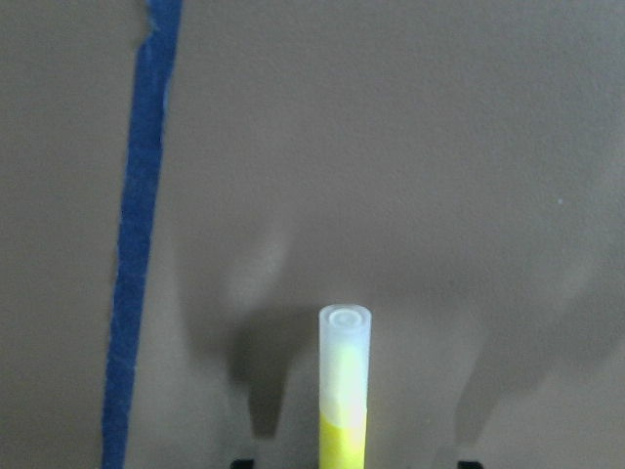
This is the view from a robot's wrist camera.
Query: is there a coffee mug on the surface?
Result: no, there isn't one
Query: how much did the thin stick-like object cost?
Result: can't tell from the photo
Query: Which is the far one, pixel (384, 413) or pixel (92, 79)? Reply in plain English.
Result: Out of pixel (384, 413) and pixel (92, 79), the one further from the camera is pixel (384, 413).
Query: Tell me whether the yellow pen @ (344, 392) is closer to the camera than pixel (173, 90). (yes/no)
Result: no
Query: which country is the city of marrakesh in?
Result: marrakesh is in morocco.
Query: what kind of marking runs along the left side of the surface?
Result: a blue strip that looks like tape runs along the left side.
